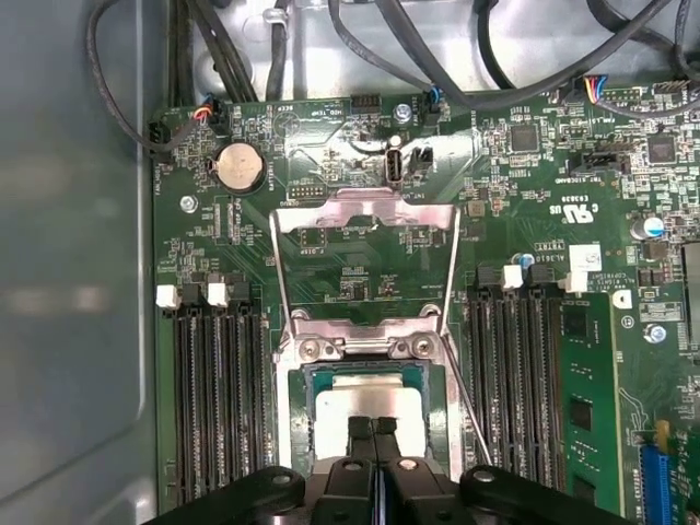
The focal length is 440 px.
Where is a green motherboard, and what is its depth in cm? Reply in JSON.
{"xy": [552, 205], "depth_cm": 18.4}
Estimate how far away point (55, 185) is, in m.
0.132
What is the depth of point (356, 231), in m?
0.186
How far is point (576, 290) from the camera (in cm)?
16.2
